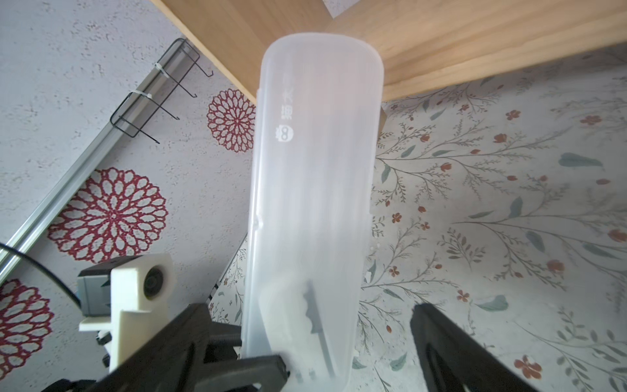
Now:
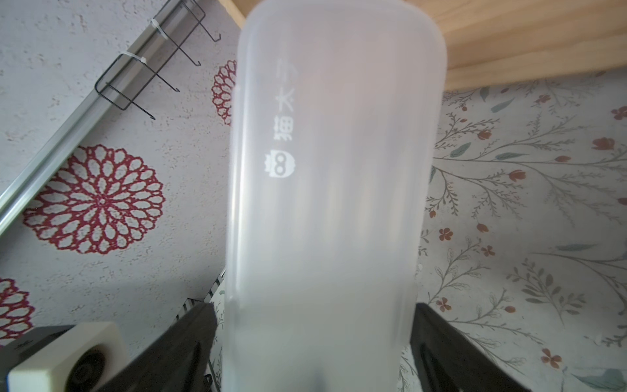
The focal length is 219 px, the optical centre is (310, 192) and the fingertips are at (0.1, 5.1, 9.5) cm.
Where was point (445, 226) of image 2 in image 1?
[396, 211]
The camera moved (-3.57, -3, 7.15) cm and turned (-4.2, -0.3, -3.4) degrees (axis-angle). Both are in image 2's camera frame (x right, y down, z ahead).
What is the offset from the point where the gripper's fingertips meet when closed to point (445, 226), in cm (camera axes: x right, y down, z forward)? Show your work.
Same point in image 1: (396, 211)
Lens distortion: small
With the camera's turn undone = (396, 211) rotated by (4.2, 0.3, 3.4) degrees = (396, 200)
Shift in x = 396 - 445 = -49 px
Pixels from centre = 396 - 310 = 86 px
Depth = (focal length × move right - pixels from centre × move ahead) / shift = (219 × (-3.57) - 86 × 7.15) / (-49) = (-781.83 - 614.9) / (-49) = -1396.73 / (-49) = 28.5 cm
Right of the camera ≈ 17.6 cm
Down from the camera ≈ 4.2 cm
Offset = (right, down, depth) - fingertips = (17.6, 4.2, 28.5) - (0.1, 5.1, 9.5) = (17.5, -0.9, 19.0) cm
Between the fingers? no
